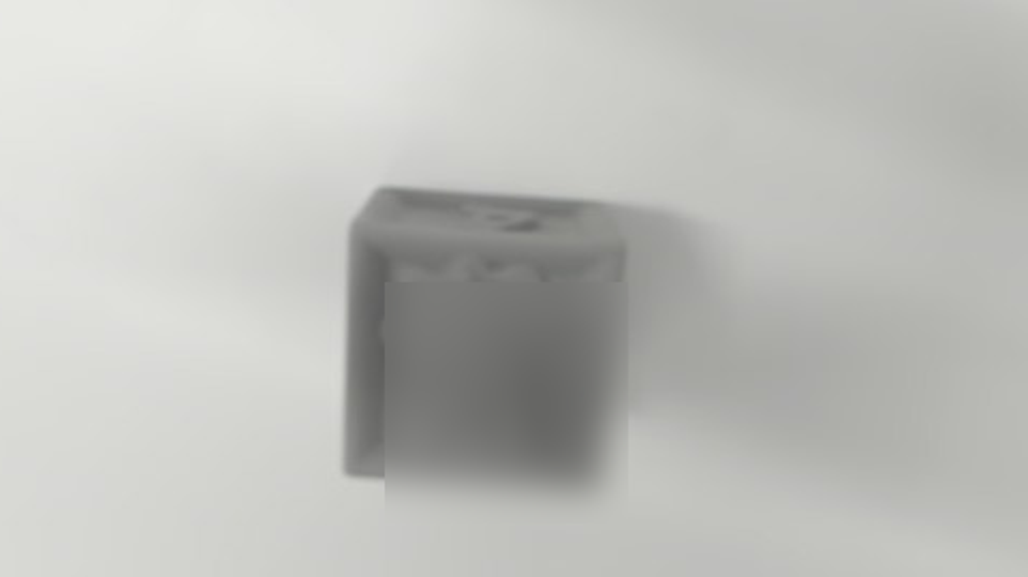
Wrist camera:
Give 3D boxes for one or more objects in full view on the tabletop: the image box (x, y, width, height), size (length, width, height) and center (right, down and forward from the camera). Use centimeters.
- gray cube: [344, 188, 282, 289]; [6.0, 5.1, 5.4]; [-0.3, 0.8, 24.3] cm

